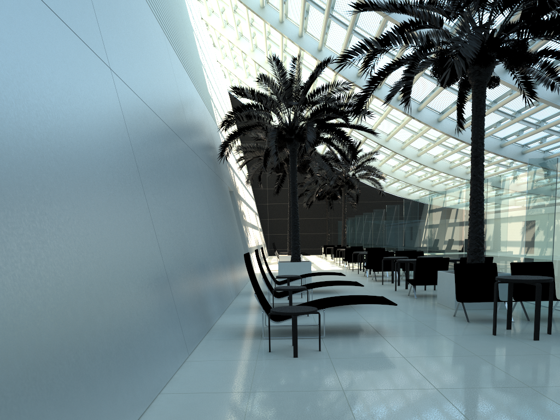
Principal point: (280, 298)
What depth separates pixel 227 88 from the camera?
3721 cm

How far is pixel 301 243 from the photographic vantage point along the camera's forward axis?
39.2m

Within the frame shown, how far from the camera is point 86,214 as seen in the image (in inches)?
140

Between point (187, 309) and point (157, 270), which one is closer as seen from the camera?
point (157, 270)

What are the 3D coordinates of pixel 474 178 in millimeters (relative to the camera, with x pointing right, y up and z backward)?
(3620, 2231, -8852)

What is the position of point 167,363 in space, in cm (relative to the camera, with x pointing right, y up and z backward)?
(-110, -63, -464)

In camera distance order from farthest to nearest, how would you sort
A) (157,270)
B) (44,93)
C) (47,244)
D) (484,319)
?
(484,319)
(157,270)
(44,93)
(47,244)

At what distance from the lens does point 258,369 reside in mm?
4925

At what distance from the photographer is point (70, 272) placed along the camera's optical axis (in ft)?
10.1

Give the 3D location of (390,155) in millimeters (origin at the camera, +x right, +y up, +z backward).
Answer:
(6622, 8602, -28653)

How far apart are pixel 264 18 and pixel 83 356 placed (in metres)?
20.3

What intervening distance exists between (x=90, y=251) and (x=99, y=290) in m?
0.29

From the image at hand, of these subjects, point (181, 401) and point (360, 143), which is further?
point (360, 143)

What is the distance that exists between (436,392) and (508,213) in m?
7.44

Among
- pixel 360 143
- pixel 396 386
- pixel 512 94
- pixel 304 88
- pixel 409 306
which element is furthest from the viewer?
pixel 360 143

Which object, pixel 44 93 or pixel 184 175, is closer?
pixel 44 93

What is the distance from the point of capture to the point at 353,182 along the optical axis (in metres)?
26.9

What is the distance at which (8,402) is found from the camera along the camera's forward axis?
215 cm

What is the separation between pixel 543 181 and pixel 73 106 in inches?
305

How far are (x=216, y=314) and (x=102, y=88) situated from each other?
4.13 m

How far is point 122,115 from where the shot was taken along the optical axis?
5193 mm

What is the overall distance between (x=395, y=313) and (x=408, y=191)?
3205 centimetres

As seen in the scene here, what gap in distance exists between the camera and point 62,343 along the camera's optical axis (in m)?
2.74
